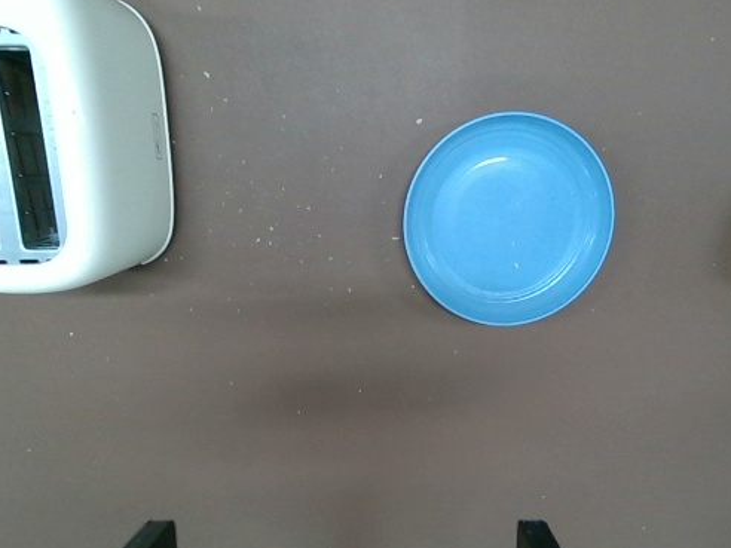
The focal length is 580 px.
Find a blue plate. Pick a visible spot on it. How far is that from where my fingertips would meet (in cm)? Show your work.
Where the fingertips would meet: pixel (349, 533), depth ≈ 16.4 cm
Blue plate: pixel (510, 204), depth ≈ 54.9 cm
Ahead = object depth - fingertip depth = 54.9 - 16.4 = 38.5 cm
Right of the fingertips ≈ 12.9 cm
Down from the fingertips ≈ -16.9 cm
Distance = √(ahead² + right² + down²) = √(38.5² + 12.9² + (-16.9)²) = 44.0 cm
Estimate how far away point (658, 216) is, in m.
0.562
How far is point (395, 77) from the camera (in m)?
0.522
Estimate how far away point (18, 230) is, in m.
0.393
